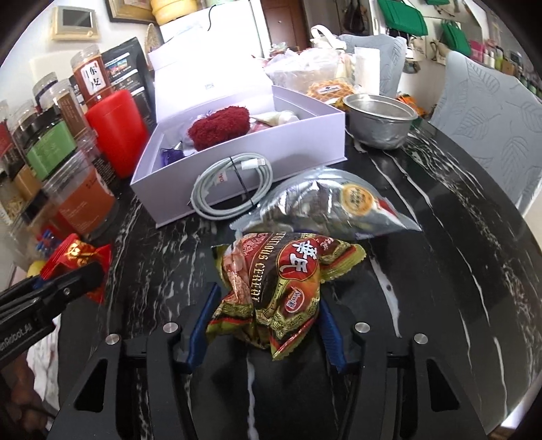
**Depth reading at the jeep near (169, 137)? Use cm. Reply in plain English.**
I'd need a view that shows the jeep, and this one doesn't.

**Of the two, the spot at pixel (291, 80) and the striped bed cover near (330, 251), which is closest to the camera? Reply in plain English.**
No striped bed cover in view, so I can't say.

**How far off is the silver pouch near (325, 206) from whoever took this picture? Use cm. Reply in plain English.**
Around 13.1 centimetres.

